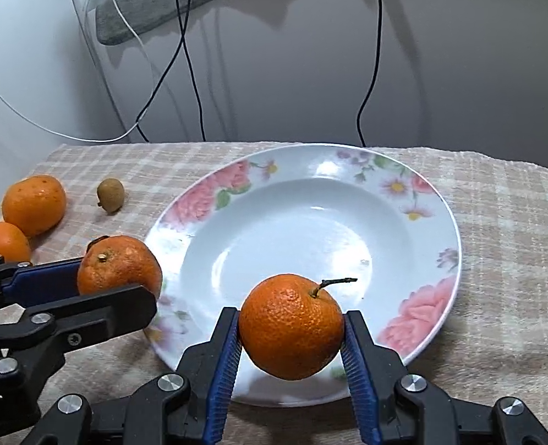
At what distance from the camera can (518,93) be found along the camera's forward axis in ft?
1.018

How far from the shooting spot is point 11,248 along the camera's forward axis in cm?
23.1

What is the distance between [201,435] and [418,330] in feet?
0.326

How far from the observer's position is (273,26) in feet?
1.257

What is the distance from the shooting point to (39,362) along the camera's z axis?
73mm

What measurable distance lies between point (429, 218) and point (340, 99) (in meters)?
0.298

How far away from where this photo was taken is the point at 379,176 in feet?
0.686

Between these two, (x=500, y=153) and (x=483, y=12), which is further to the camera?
(x=500, y=153)

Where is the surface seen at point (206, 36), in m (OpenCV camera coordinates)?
(-0.098, -0.265, 0.424)

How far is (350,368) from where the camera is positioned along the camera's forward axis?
3.75 inches

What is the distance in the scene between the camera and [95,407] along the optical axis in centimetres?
6.8

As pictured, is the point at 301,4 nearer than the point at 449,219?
No

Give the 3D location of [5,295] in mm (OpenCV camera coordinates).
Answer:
(-122, 32, 115)

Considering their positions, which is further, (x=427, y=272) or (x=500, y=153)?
(x=500, y=153)

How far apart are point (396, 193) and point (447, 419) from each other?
6.15 inches

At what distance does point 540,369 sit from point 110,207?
338 mm

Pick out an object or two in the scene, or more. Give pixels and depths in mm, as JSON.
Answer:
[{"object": "short curved stalk", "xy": [321, 285], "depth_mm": 114}]

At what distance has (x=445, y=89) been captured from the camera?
355mm
